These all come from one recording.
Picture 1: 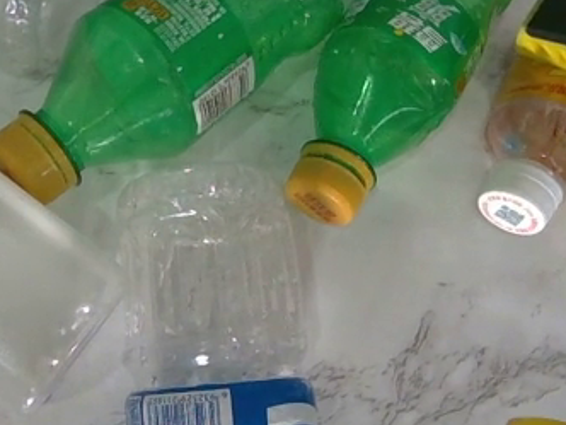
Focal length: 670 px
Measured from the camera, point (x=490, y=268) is 0.320 m away.
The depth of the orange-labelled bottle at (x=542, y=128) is 0.295 m.
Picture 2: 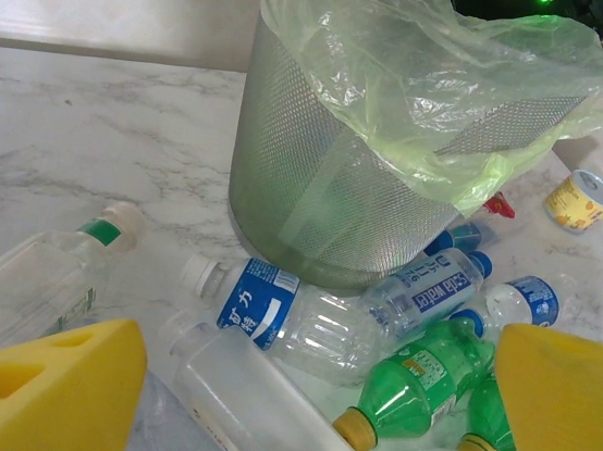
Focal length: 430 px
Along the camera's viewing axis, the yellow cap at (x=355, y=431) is 0.303 m out.
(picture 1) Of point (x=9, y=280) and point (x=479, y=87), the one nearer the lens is point (x=9, y=280).
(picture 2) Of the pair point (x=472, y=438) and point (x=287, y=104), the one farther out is point (x=472, y=438).
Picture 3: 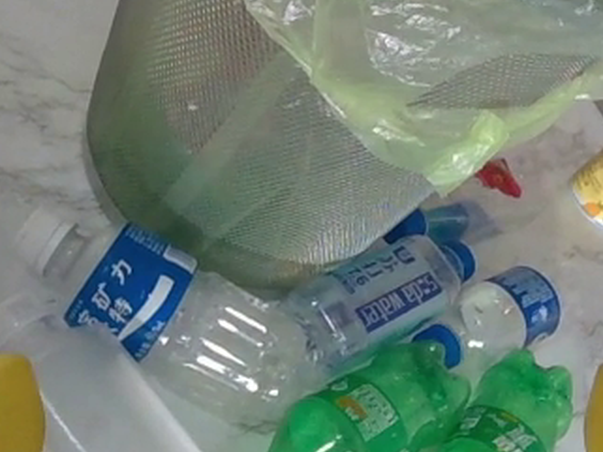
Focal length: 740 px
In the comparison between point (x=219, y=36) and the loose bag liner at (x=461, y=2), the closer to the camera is the loose bag liner at (x=461, y=2).
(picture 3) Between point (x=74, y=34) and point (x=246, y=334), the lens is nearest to point (x=246, y=334).
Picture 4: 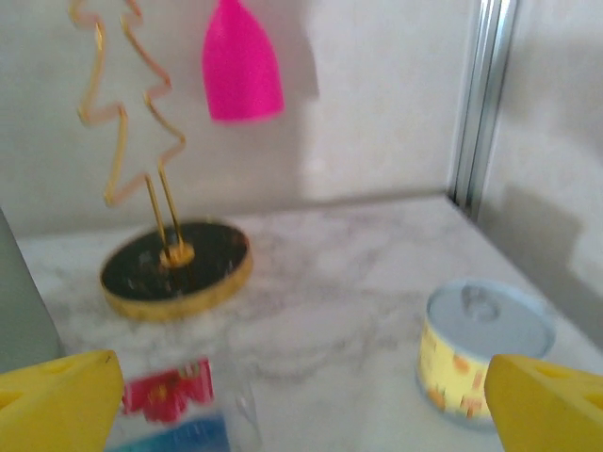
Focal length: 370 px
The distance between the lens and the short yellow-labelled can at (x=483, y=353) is 0.211 m.
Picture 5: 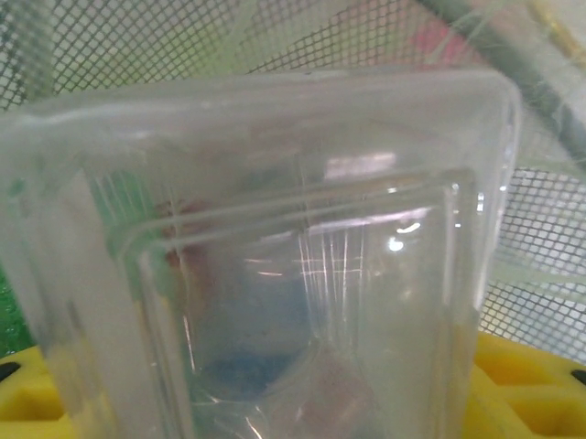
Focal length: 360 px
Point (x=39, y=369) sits 0.065 m from the camera.
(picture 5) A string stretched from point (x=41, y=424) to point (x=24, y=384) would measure 0.011 m.
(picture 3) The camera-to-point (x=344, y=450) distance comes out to 0.382 m.
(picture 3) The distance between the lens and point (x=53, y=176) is 0.455 m.
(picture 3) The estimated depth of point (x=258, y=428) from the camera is 0.418 m.
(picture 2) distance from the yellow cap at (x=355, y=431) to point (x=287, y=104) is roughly 0.232 m
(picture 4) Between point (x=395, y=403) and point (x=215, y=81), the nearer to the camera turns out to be point (x=395, y=403).
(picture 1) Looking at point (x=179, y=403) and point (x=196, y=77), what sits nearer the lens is point (x=179, y=403).
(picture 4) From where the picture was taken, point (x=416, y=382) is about 0.266 m away.
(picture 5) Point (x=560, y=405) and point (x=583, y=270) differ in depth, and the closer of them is point (x=560, y=405).
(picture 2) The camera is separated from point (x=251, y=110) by 0.332 m.
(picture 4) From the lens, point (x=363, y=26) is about 0.424 m away.
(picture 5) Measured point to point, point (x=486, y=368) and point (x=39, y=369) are 0.087 m apart.
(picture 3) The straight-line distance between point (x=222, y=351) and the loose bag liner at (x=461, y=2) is 0.222 m.
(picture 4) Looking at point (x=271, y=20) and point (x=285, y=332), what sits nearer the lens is point (x=285, y=332).
